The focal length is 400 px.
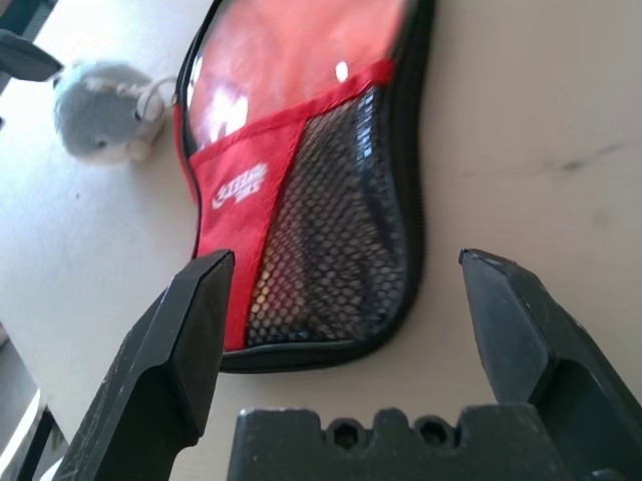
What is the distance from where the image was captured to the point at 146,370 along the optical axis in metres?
0.071

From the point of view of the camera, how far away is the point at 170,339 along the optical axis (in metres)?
0.078

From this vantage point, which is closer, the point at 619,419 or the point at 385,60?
the point at 619,419

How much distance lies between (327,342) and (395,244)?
0.046 metres

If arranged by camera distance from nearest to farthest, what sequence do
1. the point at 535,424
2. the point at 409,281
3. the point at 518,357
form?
the point at 535,424
the point at 518,357
the point at 409,281

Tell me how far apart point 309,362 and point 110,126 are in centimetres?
23.2

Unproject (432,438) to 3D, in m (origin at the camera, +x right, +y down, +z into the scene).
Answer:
(0.019, 0.032, 0.064)

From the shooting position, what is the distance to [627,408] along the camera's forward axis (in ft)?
0.216

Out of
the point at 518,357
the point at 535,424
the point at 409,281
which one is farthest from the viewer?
the point at 409,281

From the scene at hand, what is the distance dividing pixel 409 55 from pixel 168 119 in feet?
0.671

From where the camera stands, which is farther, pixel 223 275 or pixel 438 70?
pixel 438 70

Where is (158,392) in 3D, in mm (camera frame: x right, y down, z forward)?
(-30, 29, 75)

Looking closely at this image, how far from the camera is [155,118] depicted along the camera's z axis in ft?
0.968

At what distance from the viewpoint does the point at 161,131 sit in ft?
1.023

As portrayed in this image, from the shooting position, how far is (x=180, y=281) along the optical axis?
0.094 metres

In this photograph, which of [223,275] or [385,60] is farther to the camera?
[385,60]

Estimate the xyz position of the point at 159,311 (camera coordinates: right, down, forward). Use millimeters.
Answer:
(-33, 15, 85)

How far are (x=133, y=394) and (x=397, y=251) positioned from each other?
107mm

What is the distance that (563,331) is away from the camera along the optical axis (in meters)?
0.081

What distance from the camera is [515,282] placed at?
9.4 cm

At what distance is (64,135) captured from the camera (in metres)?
0.280

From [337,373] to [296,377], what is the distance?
0.021 metres
